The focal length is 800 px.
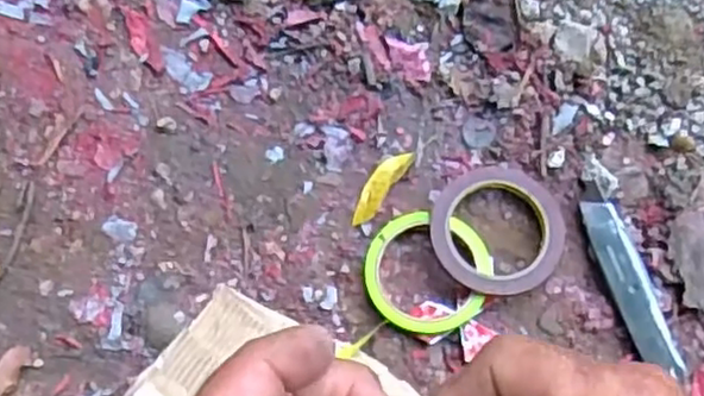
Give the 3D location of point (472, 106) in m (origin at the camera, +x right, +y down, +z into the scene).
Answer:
(0.101, -0.076, 0.672)

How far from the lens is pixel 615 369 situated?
8.90 inches

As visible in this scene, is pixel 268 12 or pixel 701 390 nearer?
pixel 701 390

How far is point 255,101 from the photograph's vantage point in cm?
68.0

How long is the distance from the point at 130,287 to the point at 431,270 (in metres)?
0.245

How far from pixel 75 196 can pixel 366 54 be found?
27.2 centimetres

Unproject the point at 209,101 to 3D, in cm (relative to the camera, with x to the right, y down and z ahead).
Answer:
(-12.1, -8.1, 67.8)

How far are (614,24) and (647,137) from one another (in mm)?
103

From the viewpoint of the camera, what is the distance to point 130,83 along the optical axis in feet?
2.226

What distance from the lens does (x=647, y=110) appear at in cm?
66.9

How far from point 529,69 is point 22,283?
1.490 ft

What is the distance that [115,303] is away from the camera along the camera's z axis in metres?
0.642

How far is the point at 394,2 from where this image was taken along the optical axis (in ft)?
2.271

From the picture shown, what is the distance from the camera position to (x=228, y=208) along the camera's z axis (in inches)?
25.99

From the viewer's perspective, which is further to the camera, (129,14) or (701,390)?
(129,14)

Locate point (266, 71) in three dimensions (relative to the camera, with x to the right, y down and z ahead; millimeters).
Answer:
(-73, -107, 683)

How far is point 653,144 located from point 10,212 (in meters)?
0.536

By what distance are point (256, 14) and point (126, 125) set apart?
0.476 feet

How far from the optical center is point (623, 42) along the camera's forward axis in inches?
27.07

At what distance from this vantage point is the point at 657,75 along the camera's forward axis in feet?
2.229
